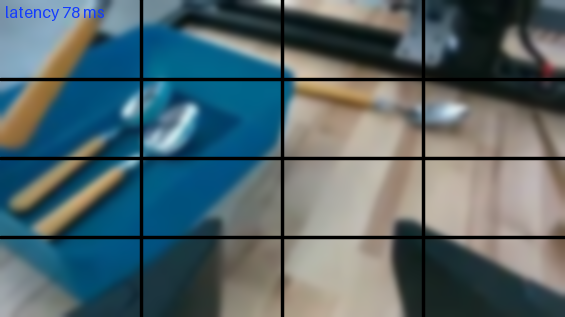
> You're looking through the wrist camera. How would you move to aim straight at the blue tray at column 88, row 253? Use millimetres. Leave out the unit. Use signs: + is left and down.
[112, 87]
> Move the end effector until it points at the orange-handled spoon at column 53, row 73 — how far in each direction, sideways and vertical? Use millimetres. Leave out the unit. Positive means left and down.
[141, -5]
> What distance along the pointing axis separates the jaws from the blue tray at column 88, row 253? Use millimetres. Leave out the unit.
135
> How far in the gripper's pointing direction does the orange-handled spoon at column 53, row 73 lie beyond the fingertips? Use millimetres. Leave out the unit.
189
